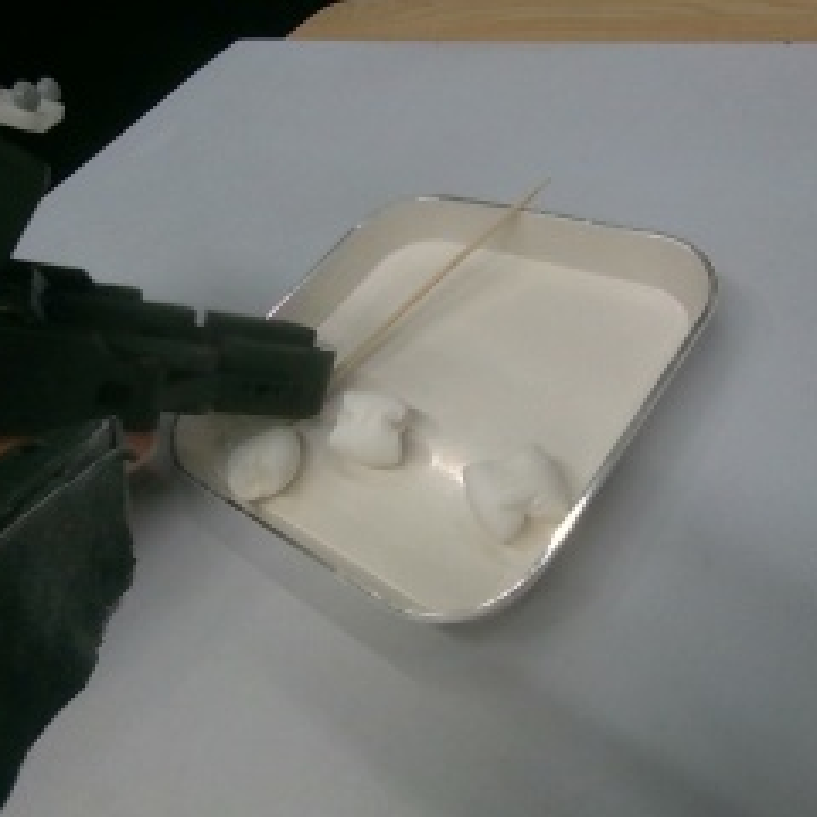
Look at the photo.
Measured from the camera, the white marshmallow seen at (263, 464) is 25.2 centimetres away.
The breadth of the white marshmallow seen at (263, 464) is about 2.6 centimetres.
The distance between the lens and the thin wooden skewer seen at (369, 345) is 28.3 centimetres.
